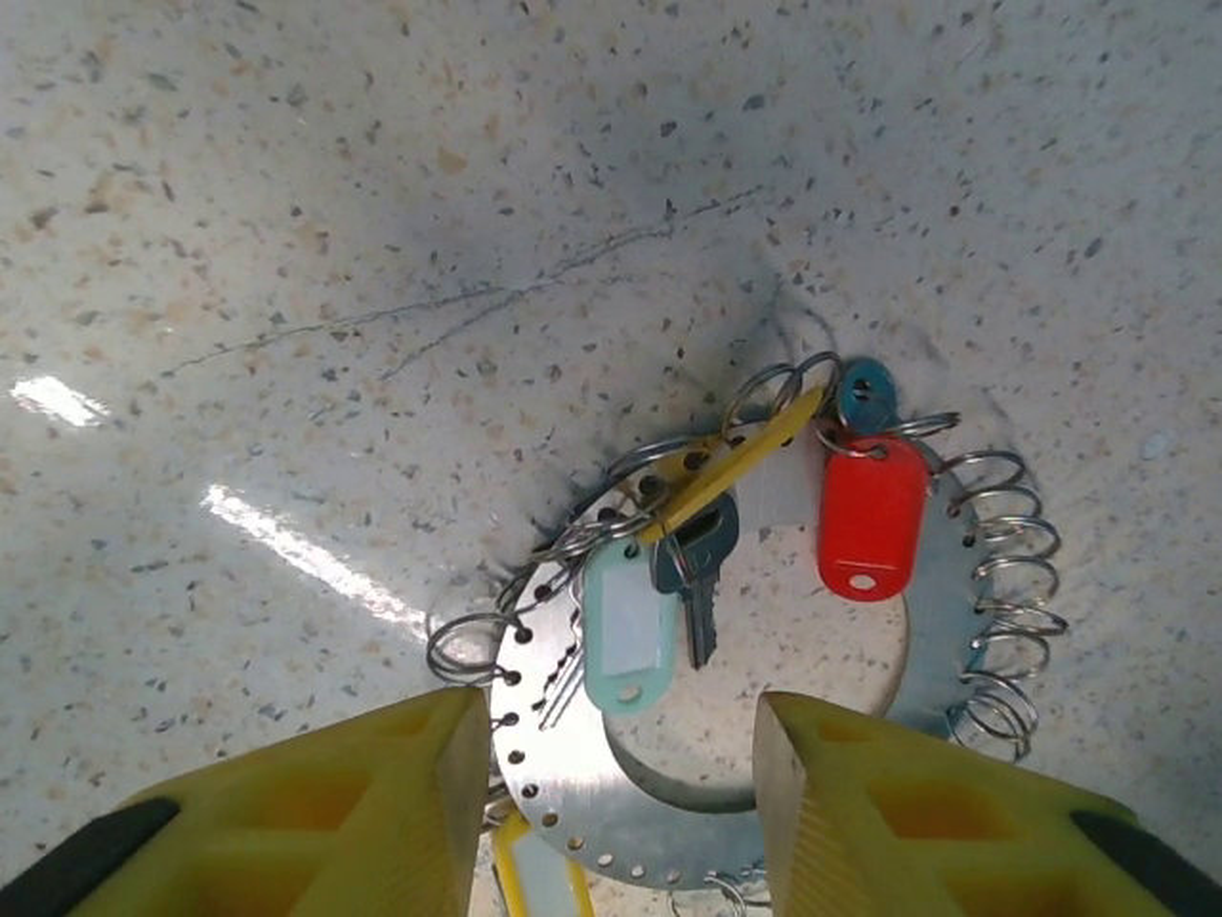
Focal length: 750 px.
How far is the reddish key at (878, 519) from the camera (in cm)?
17.4
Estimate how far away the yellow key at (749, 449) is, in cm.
15.6
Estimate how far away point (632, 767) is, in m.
0.199
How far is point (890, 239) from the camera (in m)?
0.165
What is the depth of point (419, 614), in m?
0.169
